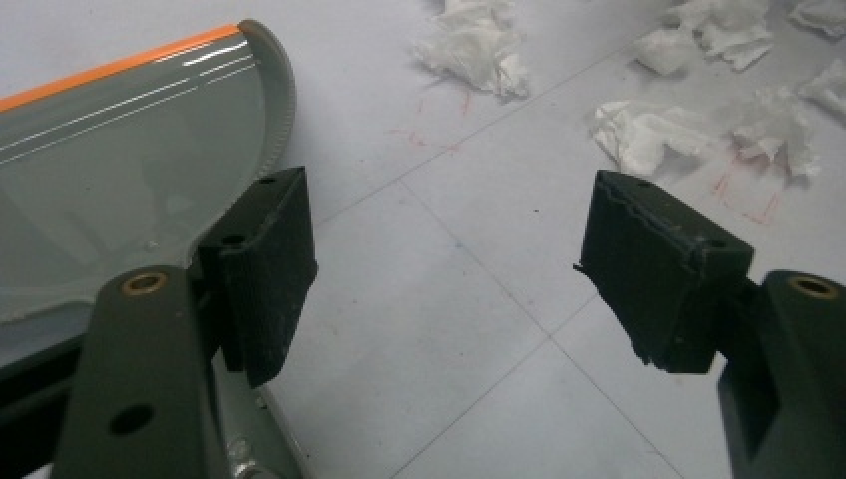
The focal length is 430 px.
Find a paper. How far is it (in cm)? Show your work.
Location: (639, 128)
Edges: (595, 138), (711, 138)
Size in pixels = 711 - 595 = 116 px
True size ≈ 5.6 cm
Depth = focal length × true size / size in pixels = 430 × 5.6 / 116 = 20.8 cm
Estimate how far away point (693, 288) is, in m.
0.08
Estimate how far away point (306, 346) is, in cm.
15.7
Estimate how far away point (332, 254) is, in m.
0.18
